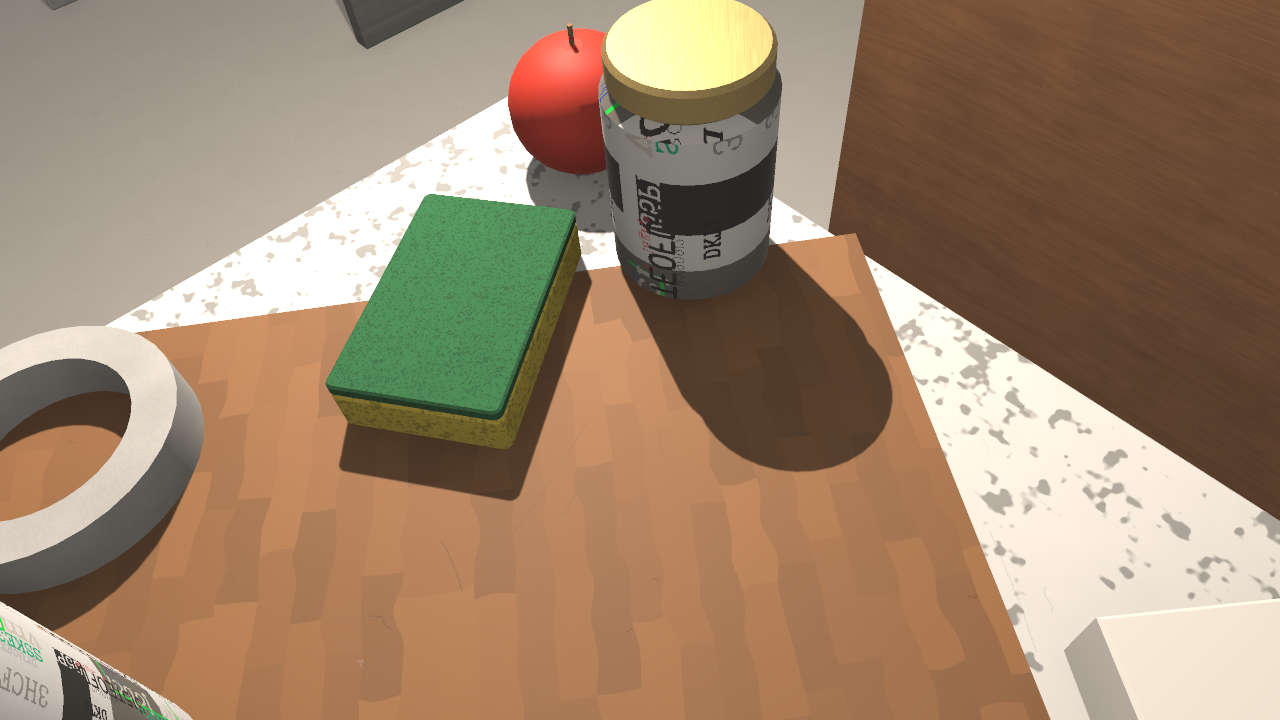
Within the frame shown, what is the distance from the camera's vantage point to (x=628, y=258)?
1.278 ft

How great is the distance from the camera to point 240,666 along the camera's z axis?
12.11 inches

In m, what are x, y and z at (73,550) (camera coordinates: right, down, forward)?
(-0.209, 0.070, 0.321)

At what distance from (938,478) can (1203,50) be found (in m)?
0.396

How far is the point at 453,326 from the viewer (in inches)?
14.14

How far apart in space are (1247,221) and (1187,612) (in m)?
0.433

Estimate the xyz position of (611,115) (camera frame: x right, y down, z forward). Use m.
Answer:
(-0.011, -0.093, 0.332)

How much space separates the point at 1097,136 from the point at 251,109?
1.591 metres

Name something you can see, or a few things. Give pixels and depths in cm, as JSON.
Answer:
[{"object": "sponge", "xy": [459, 321], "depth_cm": 36.1}]

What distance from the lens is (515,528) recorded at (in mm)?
334

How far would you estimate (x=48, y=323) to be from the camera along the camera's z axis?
141.1 centimetres

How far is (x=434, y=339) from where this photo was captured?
355 millimetres

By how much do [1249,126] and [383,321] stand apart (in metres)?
0.542

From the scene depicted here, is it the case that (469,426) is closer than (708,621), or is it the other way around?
(708,621)

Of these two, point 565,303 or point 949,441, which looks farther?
point 565,303

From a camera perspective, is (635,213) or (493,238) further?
(493,238)

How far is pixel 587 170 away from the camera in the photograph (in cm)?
43.2

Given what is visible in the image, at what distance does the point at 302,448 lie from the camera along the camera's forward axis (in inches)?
14.23
